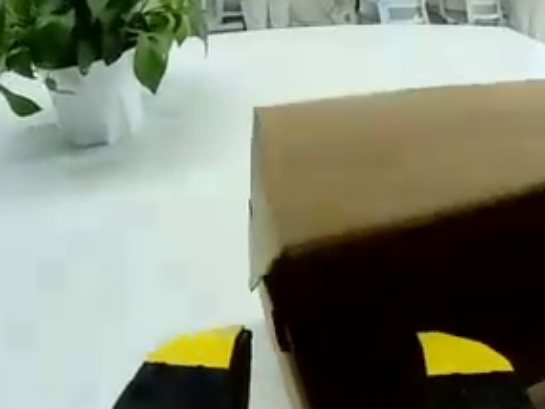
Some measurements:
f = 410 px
Kindly provide the distance between the box at [542, 289] and the raised lid at [465, 150]. I need it in centimeters. Number only.
=> 25.2
What's the distance from my viewpoint to the spot at pixel [155, 264]? I need it in centimeters. Number only.
=> 36.5
Which of the potted plant at [92, 31] or the raised lid at [465, 150] is the shorter distance from the camera?
=> raised lid
At what distance from the camera does the box at [542, 289] appear? I need it in centimeters. Number only.
=> 28.5
